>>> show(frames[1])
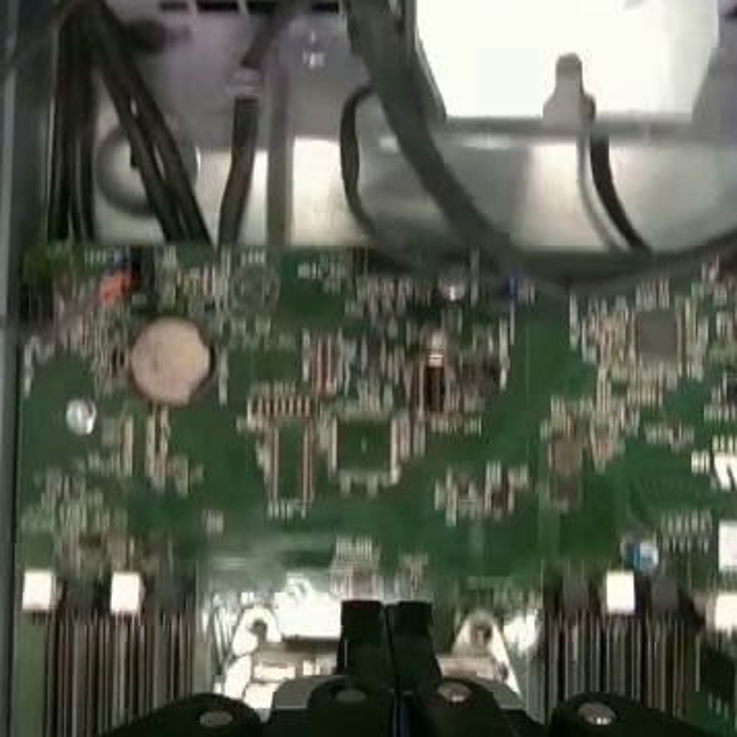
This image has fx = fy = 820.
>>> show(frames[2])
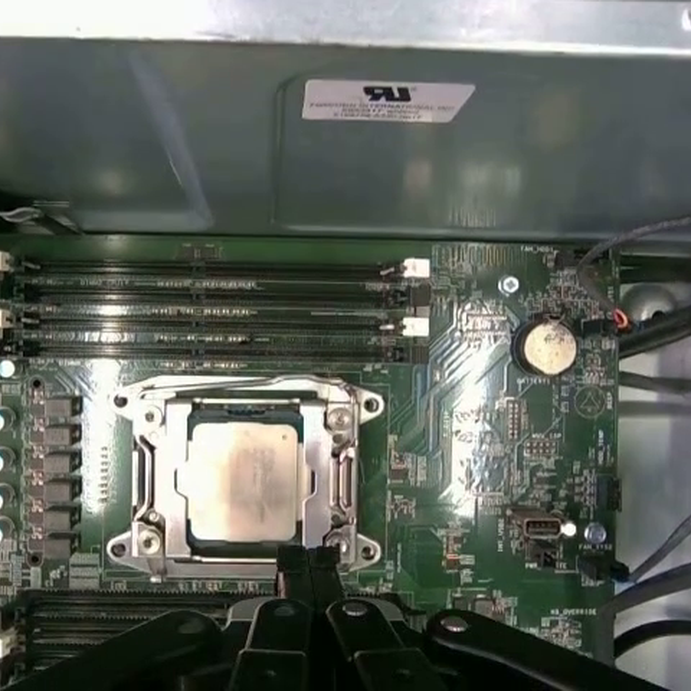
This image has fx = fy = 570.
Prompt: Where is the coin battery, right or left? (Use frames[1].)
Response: left

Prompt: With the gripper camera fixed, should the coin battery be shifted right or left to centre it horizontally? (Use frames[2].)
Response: left

